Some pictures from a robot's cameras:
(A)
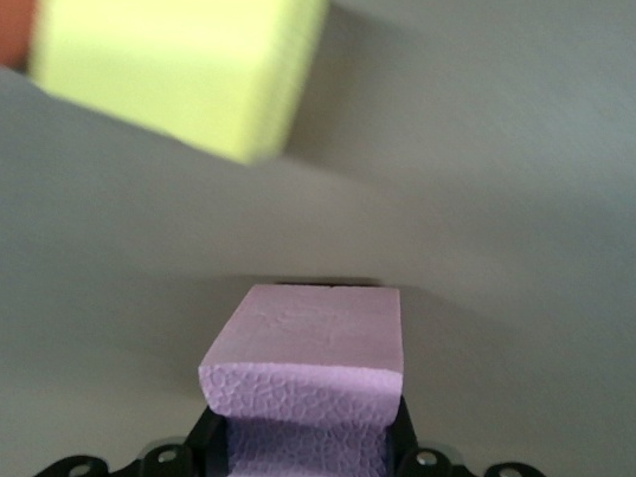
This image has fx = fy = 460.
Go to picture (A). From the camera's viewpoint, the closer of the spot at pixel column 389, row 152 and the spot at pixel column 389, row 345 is the spot at pixel column 389, row 345.
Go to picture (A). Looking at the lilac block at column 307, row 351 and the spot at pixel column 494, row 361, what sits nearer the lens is the lilac block at column 307, row 351.
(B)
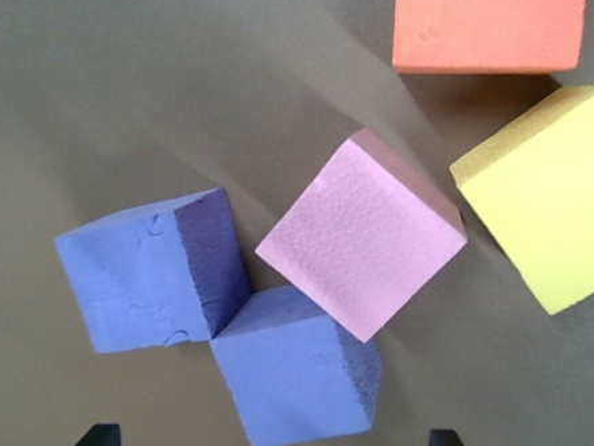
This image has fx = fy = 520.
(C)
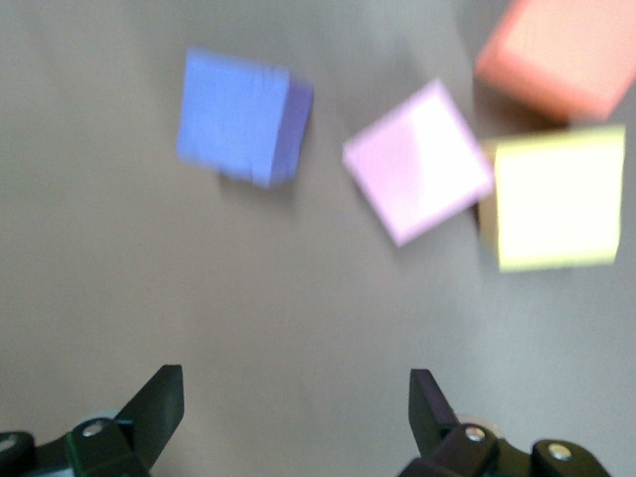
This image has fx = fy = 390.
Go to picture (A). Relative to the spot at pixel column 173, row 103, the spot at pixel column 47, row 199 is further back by 7.5 centimeters.
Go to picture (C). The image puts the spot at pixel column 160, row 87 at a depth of 28.5 centimeters.
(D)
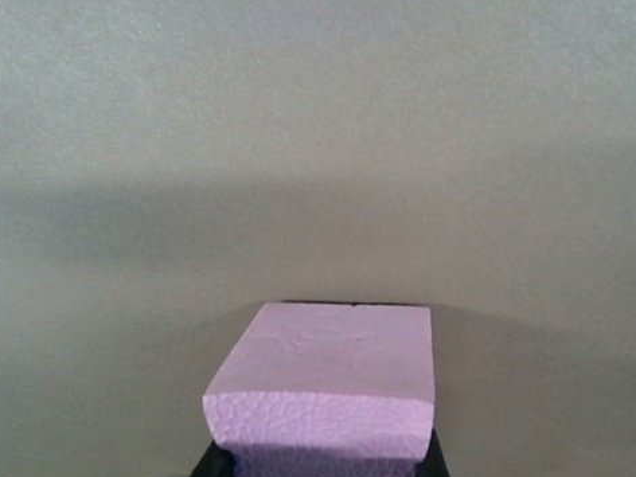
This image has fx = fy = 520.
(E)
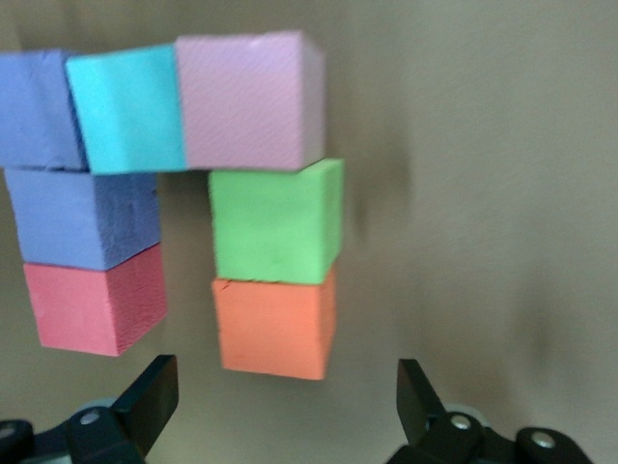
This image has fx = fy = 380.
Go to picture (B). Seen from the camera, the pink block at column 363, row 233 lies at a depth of 20.1 centimeters.
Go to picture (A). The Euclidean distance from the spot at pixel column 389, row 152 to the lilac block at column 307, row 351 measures 9.0 centimeters.
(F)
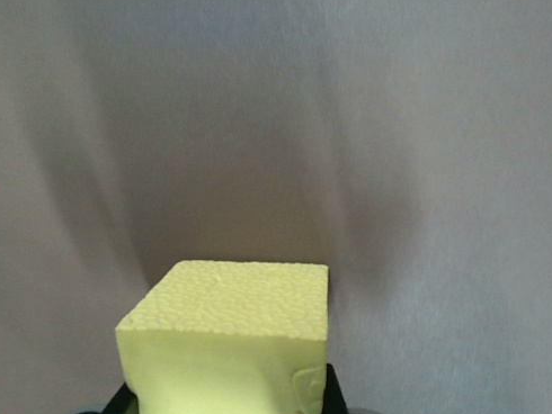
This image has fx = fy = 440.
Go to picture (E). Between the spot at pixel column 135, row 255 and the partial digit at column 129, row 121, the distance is 9.7 centimeters.
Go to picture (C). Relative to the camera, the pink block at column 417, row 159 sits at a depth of 20.4 centimeters.
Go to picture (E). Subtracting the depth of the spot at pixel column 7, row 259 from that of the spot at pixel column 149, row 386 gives -18.4 centimeters.
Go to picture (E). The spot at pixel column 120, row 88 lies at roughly 18.5 centimeters from the camera.
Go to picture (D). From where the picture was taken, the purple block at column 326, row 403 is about 13.0 centimeters away.
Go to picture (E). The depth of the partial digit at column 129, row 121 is 18.9 centimeters.
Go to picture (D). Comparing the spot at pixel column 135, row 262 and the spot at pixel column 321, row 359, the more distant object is the spot at pixel column 135, row 262.
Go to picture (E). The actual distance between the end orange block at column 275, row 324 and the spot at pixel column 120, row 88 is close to 14.6 centimeters.
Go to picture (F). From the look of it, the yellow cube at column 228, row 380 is 11.7 centimeters from the camera.
